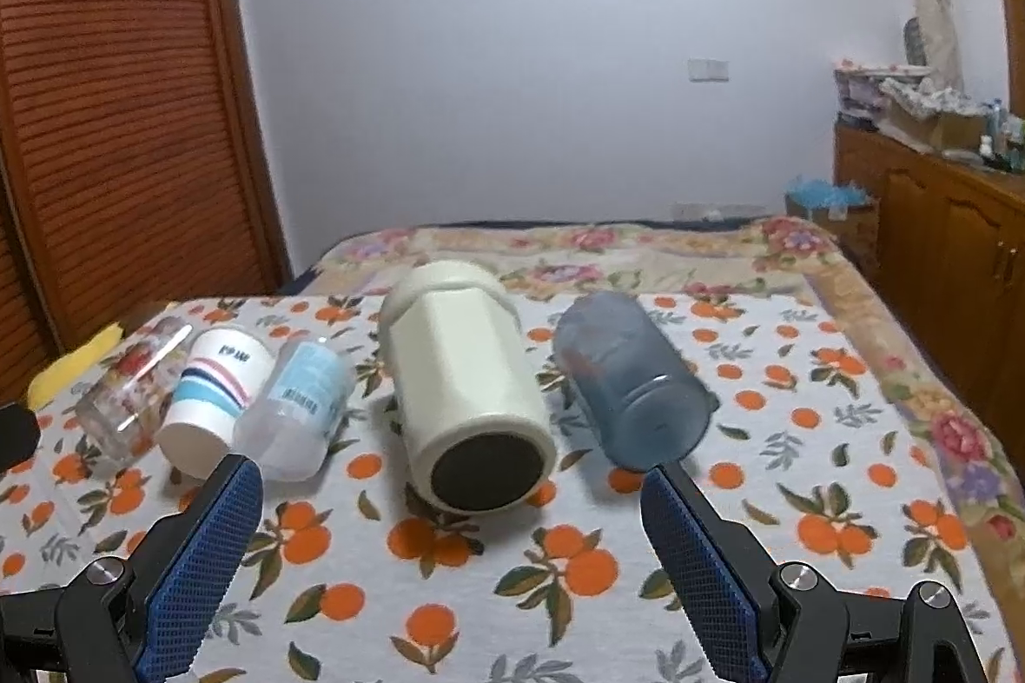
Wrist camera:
Scanning the photo from right to left, which object comes up first: the wooden wardrobe at (14, 122) or the cream tumbler at (477, 436)? Answer: the cream tumbler
If a zoomed-in crop is centered on the cream tumbler at (477, 436) and I want it on the wooden wardrobe at (14, 122) instead, which way do I slide the crop, right or left? Answer: left
Relative to the wooden wardrobe at (14, 122), does the cream tumbler at (477, 436) belong to the background or the foreground of the shot? Answer: the foreground
